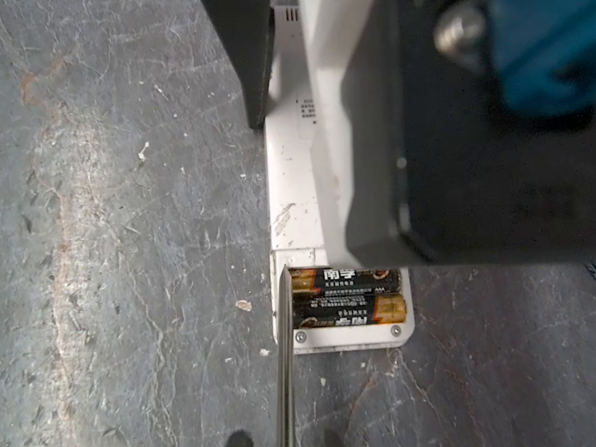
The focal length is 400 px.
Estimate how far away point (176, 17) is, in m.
0.186
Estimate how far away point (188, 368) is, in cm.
15.3
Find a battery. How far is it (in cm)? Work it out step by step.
Pixel: (339, 310)
Edges: (293, 313), (406, 307)
Size in the image = √((406 - 293)² + (313 - 307)²) = 113 px
Physical size ≈ 4.3 cm
Distance from the camera = focal length × physical size / size in the image = 400 × 4.3 / 113 = 15.2 cm
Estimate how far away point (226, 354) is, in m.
0.155
